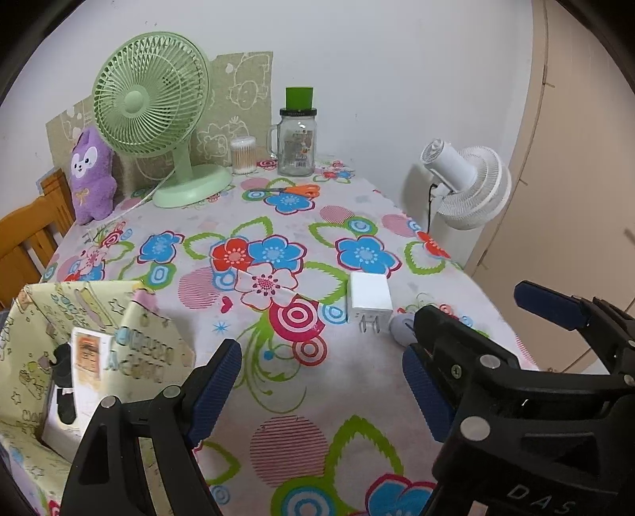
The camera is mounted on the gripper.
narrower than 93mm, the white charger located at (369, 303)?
Yes.

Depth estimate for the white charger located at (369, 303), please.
21.4cm.

